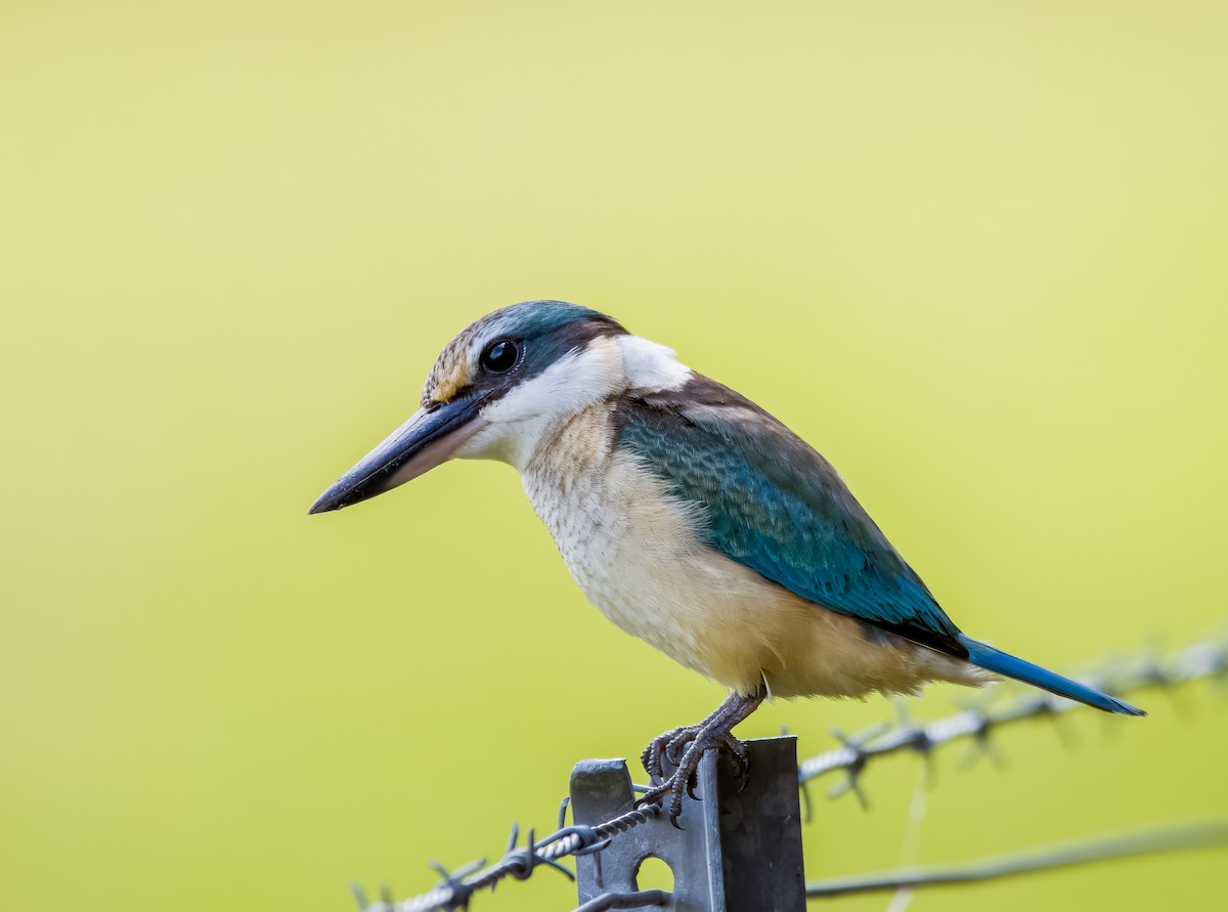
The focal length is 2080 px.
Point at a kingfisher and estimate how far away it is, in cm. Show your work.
Position in the image: (686, 521)
Edge pixels: (440, 361), (1140, 711)
Span in the image = √((1140 - 440)² + (711 - 361)²) = 783 px
True span ≈ 18.0 cm
Distance from the camera = focal length × true span / span in the image = 2080 × 18.0 / 783 = 47.8 cm
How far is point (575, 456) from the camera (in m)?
0.481
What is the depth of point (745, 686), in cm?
47.0
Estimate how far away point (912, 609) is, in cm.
48.1
